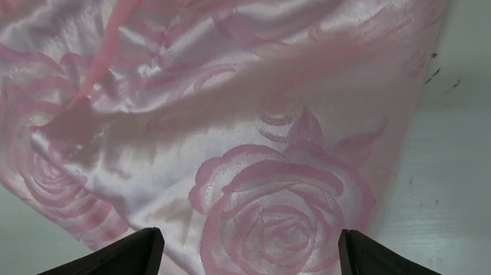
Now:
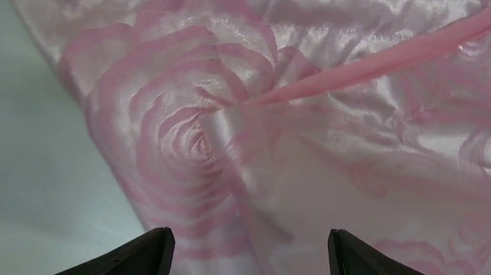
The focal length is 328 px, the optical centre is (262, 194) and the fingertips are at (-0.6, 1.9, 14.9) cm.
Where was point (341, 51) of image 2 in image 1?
[96, 29]
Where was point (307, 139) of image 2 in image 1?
[117, 114]
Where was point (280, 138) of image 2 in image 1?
[100, 128]
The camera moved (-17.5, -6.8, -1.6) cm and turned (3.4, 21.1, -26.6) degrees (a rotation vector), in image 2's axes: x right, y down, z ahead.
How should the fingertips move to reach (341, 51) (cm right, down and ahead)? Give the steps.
Match in image 1: (96, 29)
Lens distortion: small
With the camera's turn undone = (96, 29) rotated by (-3.4, -21.1, 26.6) degrees = (39, -83)
Disparity in x = 39 − 341 = -302 px
Pixels from centre = 39 − 262 = -223 px
Depth = (focal length × move right − pixels from centre × move ahead) / disparity = (328 × (-17.5) − (-223) × (-1.6)) / (-302) = (-5740 − 356.8) / (-302) = -6096.8 / (-302) = 20.2 cm
Right of the camera = (x − centre x) × depth / focal length = (341 − 262) × 20.2 / 328 = 4.9 cm
Down from the camera = (y − centre y) × depth / focal length = (51 − 194) × 20.2 / 328 = -8.8 cm
From the fingertips = (right, down, depth) − fingertips = (4.9, -8.8, 20.2) − (-0.6, 1.9, 14.9) = (5.5, -10.7, 5.3) cm
Would closing now pinch that exact spot? no
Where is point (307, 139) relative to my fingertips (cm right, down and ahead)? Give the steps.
Match in image 1: (117, 114)
Lens distortion: small
With the camera's turn undone = (117, 114) rotated by (-3.4, -21.1, 26.6) degrees = (13, 17)
Disparity in x = 13 − 307 = -294 px
Pixels from centre = 13 − 262 = -249 px
Depth = (focal length × move right − pixels from centre × move ahead) / disparity = (328 × (-17.5) − (-249) × (-1.6)) / (-294) = (-5740 − 398.4) / (-294) = -6138.4 / (-294) = 20.9 cm
Right of the camera = (x − centre x) × depth / focal length = (307 − 262) × 20.9 / 328 = 2.9 cm
Down from the camera = (y − centre y) × depth / focal length = (139 − 194) × 20.9 / 328 = -3.5 cm
From the fingertips = (right, down, depth) − fingertips = (2.9, -3.5, 20.9) − (-0.6, 1.9, 14.9) = (3.5, -5.4, 6.0) cm
Would closing now pinch that exact spot? no
